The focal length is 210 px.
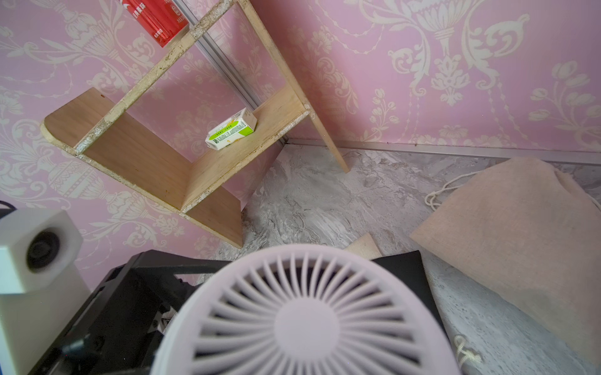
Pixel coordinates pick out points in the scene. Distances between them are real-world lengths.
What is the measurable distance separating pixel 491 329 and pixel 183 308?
400mm

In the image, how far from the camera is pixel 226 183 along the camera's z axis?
2.521 ft

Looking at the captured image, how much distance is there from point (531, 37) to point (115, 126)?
2.465ft

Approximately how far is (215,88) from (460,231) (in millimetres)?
734

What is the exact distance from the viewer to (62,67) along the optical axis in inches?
18.45

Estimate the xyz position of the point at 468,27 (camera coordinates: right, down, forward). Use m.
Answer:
(0.239, -0.208, 0.300)

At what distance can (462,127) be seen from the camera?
0.426 meters

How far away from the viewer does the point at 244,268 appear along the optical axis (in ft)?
0.228

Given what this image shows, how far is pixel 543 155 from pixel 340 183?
37.8cm

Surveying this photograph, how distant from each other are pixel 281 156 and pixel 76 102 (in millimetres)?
546

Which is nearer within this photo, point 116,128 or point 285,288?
point 285,288

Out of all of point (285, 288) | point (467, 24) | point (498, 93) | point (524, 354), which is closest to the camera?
point (285, 288)

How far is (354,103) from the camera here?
53.3cm

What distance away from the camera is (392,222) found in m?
0.437

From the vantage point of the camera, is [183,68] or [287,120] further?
[183,68]

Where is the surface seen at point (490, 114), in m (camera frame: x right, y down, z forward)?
(0.340, -0.117, 0.378)

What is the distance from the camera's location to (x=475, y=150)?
0.432m

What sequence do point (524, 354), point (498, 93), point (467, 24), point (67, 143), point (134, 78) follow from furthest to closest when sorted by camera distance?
point (134, 78) > point (67, 143) > point (498, 93) > point (467, 24) > point (524, 354)

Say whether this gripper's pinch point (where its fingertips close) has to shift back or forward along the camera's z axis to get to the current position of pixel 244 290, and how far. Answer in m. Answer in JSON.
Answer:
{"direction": "back", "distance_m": 0.030}

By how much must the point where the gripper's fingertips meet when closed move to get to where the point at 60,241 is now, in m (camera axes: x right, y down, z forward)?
(-0.140, -0.020, 0.027)

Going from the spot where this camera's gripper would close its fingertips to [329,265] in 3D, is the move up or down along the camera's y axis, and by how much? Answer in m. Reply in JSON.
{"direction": "up", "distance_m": 0.025}

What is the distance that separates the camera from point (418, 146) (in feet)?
1.691

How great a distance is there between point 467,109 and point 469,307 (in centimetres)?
31.7

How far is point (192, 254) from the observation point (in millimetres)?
731

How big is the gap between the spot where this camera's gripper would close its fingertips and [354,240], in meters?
0.390

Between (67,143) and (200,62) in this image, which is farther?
(200,62)

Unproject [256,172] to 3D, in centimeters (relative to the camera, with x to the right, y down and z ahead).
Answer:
(-17.6, -4.5, 84.1)
